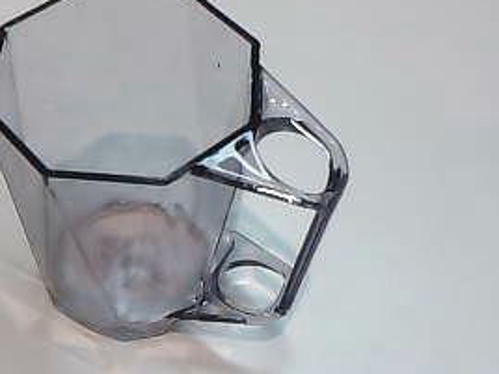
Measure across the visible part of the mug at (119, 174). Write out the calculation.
Physical span ≈ 8.9 cm
Endpoints: (17, 213), (301, 106)
Span in pixels = √((301 - 17)² + (213 - 106)²) = 303 px
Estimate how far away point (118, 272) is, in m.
0.260
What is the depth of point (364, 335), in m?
0.299
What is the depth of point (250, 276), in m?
0.302
